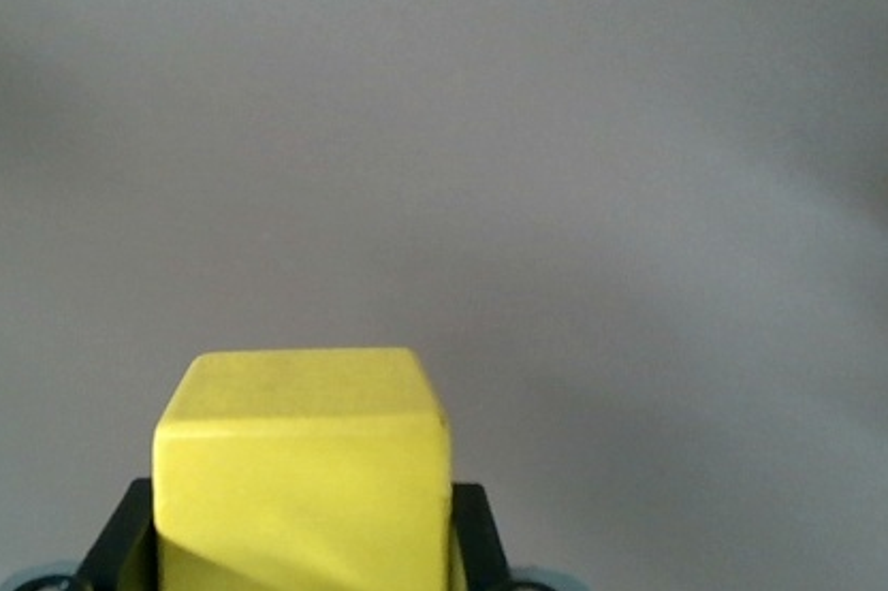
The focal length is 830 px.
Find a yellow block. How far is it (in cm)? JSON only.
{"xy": [304, 474], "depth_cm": 14.0}
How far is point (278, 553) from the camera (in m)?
0.140
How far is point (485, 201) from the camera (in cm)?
45.1
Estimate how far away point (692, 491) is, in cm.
48.2
